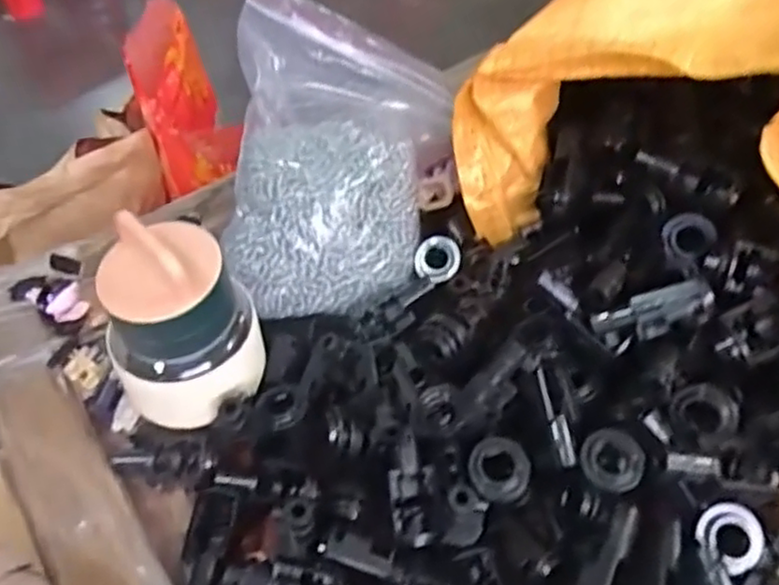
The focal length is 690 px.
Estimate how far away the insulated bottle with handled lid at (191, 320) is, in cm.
35.0
